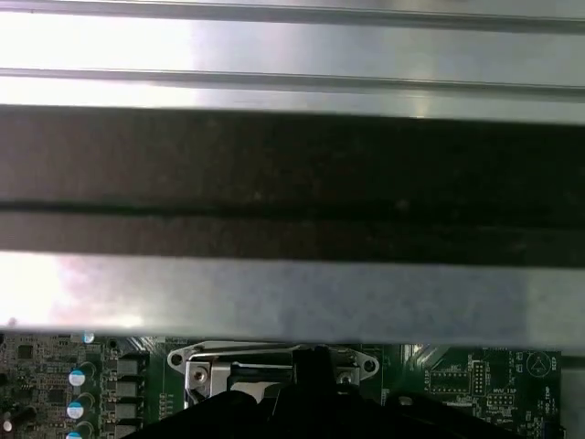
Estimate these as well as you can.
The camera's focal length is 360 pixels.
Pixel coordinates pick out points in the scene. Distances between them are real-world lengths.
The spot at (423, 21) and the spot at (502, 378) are 0.195 m apart.
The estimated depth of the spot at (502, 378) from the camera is 0.178 m.
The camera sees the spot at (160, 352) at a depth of 0.176 m.
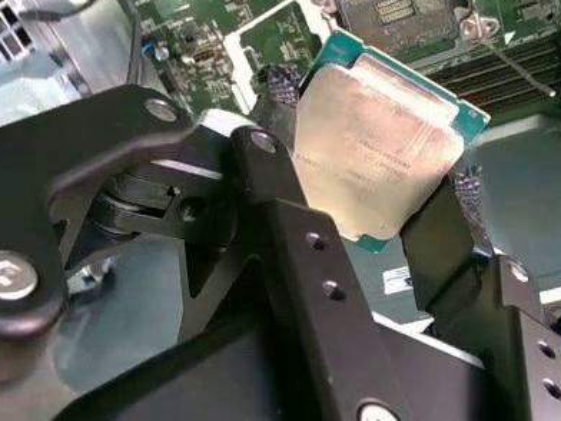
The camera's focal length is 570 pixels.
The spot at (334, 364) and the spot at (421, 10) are 0.275 m apart.
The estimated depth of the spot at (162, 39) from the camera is 0.327 m.
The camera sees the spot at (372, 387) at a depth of 0.066 m.
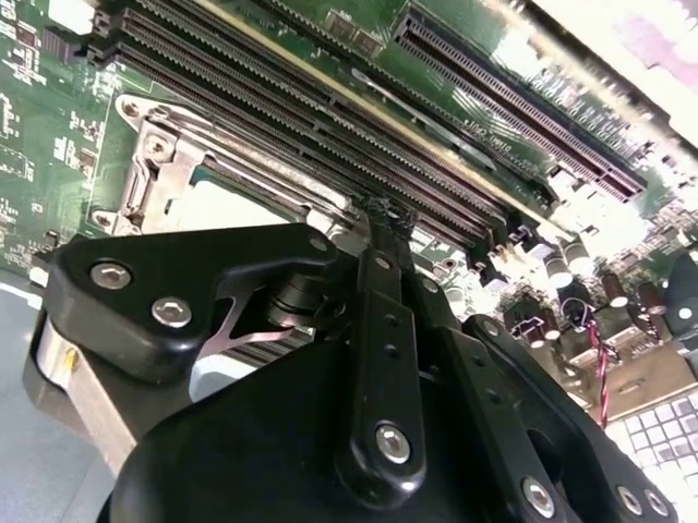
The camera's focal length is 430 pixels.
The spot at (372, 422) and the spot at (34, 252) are 0.193 m apart.
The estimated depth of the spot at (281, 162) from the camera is 0.144 m.
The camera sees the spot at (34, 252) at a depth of 0.191 m.
